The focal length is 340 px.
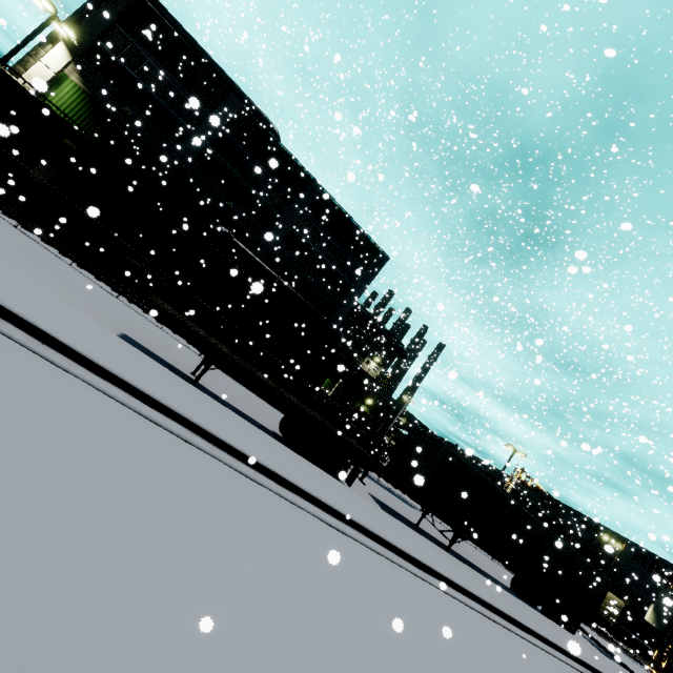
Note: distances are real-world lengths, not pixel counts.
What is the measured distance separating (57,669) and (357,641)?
11.5 feet

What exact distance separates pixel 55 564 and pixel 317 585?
3464 mm

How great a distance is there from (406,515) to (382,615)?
46.2 feet

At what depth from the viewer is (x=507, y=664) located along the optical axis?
7.35 metres

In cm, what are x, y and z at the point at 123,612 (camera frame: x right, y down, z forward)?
(-161, 208, 254)

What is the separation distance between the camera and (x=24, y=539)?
2520mm

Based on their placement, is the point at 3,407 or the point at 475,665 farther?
the point at 475,665

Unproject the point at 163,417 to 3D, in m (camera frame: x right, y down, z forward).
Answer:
(-3.22, 1.52, 6.26)

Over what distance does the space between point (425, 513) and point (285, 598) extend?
15506 millimetres

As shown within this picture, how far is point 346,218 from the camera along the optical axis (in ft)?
92.1

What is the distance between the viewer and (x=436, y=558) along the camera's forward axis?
35.4ft

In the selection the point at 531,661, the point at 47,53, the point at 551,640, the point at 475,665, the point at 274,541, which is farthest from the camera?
the point at 47,53

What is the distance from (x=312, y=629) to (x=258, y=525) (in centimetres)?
172

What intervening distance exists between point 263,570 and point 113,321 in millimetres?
10852

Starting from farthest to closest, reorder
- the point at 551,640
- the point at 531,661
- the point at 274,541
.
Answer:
the point at 551,640 → the point at 531,661 → the point at 274,541

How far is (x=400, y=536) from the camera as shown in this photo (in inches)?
393

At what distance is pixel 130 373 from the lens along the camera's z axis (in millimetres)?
6598

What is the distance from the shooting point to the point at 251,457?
6.92m

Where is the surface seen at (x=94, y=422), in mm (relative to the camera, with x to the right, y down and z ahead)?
(-3360, 1188, 4664)

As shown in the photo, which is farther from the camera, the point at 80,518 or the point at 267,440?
the point at 267,440

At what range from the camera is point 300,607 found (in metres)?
4.06

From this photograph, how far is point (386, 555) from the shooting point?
8.12 meters

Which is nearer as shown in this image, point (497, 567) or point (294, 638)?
point (294, 638)
